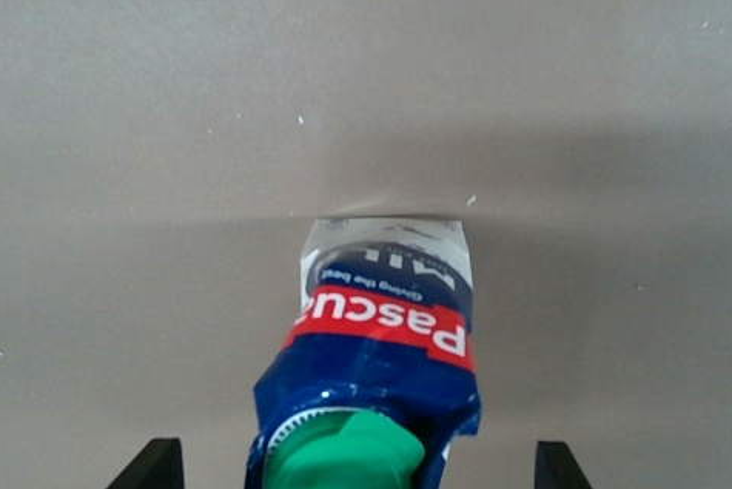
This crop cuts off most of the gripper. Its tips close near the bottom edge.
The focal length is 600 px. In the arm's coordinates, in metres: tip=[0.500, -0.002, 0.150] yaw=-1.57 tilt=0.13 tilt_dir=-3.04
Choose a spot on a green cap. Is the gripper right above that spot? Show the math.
Green cap: pixel (338, 475)
Going straight down, the gripper lands at: (358, 476)
Offset right in the image ≈ -0.002 m
Offset up in the image ≈ 0.023 m
Image right, in the arm's axes = (cos(yaw), sin(yaw)) = (cos(-1.57), sin(-1.57)) = (0.001, -1.000)
Image up, in the arm's axes = (-sin(yaw), cos(yaw)) = (1.000, 0.001)
Move = offset right * image right + offset up * image up = -0.002 * (0.001, -1.000) + 0.023 * (1.000, 0.001) = (0.023, 0.002) m
Target = tip + move = (0.500, -0.002) + (0.023, 0.002) = (0.523, 0.000) m
Distance to move = sqrt(0.023^2 + 0.002^2) = 0.023 m
Lined up (within 0.02 m)? 0.023 >= 0.02, so no
